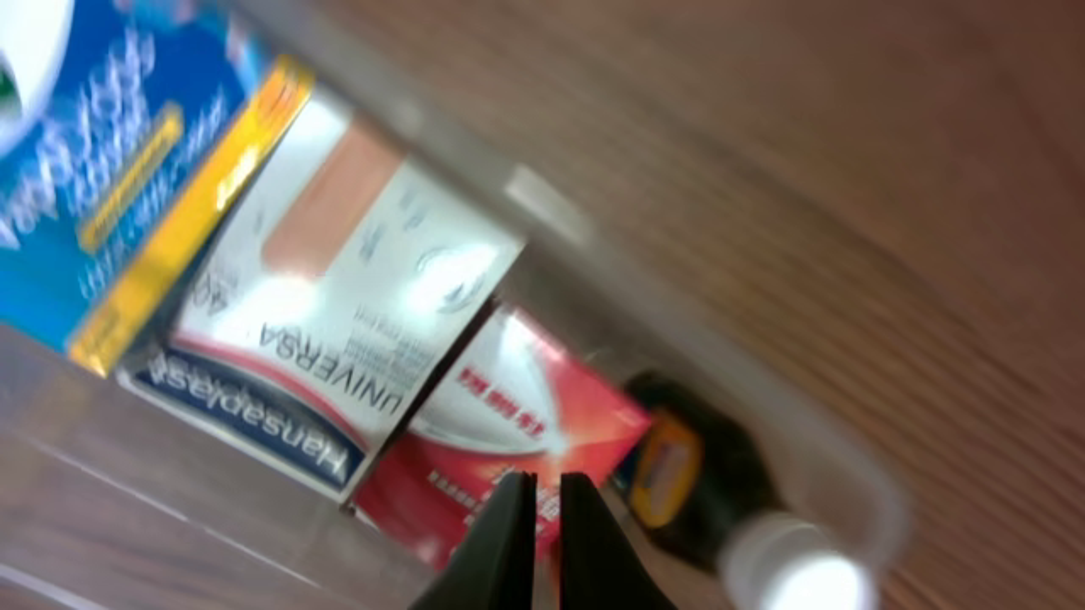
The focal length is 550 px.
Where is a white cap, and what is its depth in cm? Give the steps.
Position in the image: (785, 573)
Edges: (719, 560), (850, 560)
Apparent size = 850 - 719 = 131 px
Real size ~ 3.2 cm
Distance from the camera = focal length * real size / apparent size = 550 * 3.2 / 131 = 13.4 cm
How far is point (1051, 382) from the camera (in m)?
0.285
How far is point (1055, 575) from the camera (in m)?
0.307
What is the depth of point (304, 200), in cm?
17.1
